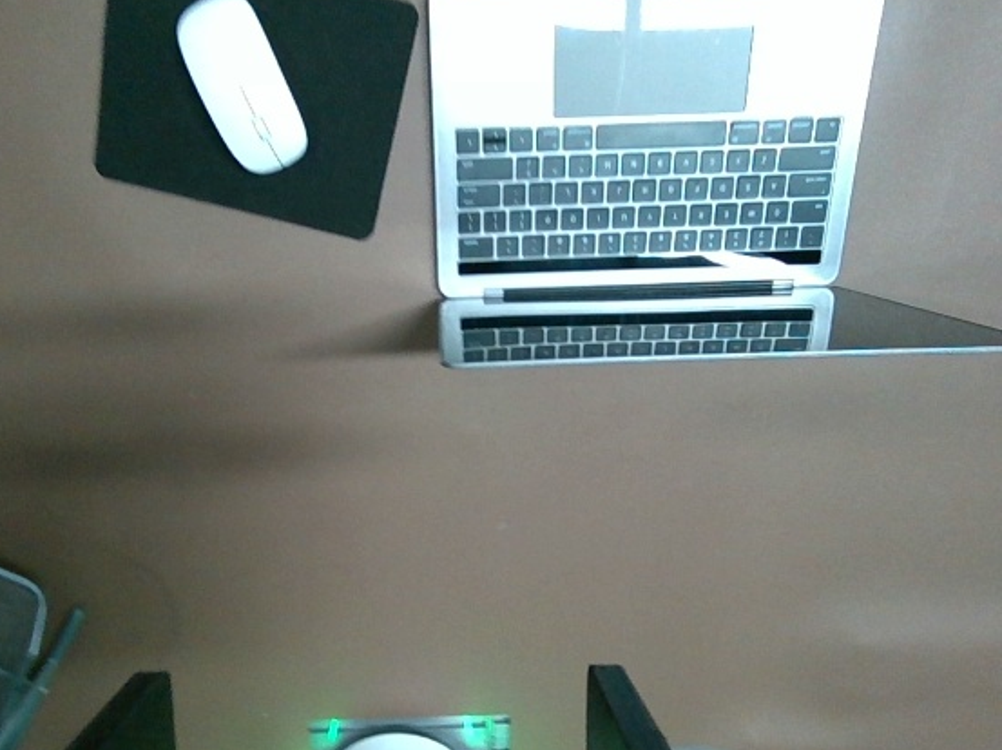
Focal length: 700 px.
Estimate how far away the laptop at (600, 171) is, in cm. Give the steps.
Real size ≈ 30.2 cm
Endpoints: (435, 171), (854, 171)
Size in the image = 854 - 435 = 419 px
Distance = focal length × real size / size in the image = 700 × 30.2 / 419 = 50.5 cm
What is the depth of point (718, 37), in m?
0.471
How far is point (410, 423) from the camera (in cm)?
57.6
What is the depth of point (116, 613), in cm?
64.2
